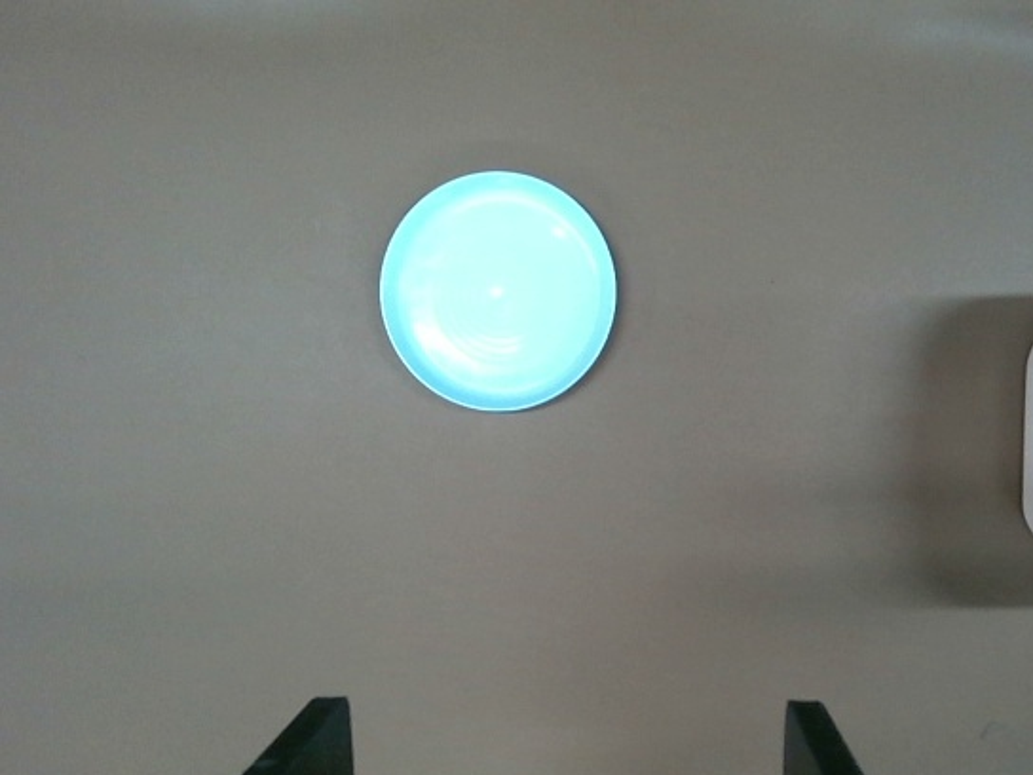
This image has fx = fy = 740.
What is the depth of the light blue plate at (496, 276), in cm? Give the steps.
Real span ≈ 18.6 cm
Edges: (413, 207), (581, 374)
Apparent span = √((581 - 413)² + (374 - 207)²) = 237 px
Depth = focal length · real span / apparent span = 740 · 18.6 / 237 = 58.1 cm
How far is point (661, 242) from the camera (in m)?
0.591
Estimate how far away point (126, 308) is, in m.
0.595
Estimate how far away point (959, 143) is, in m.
0.584
